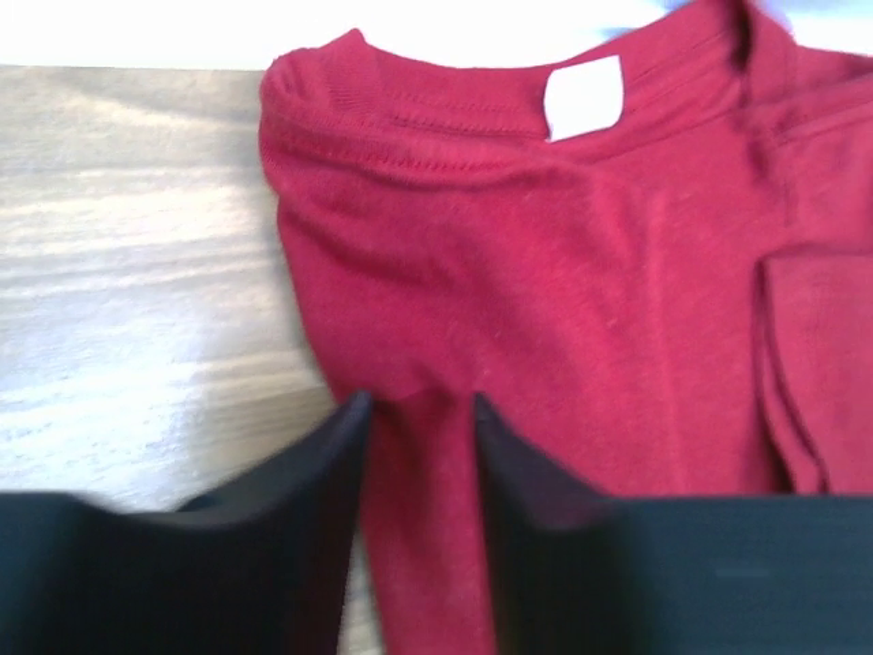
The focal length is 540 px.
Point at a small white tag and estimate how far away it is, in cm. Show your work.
Pixel: (583, 101)
Edge pixels: (575, 64), (591, 131)
Size in pixels = √((591 − 575)² + (131 − 64)²) = 69 px
Actual size ≈ 2.3 cm
Distance = focal length × actual size ÷ size in pixels = 540 × 2.3 ÷ 69 = 18.0 cm
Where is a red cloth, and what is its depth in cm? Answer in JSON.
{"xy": [649, 285], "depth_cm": 18.1}
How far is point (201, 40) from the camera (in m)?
0.143
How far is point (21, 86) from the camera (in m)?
0.130
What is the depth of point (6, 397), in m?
0.129
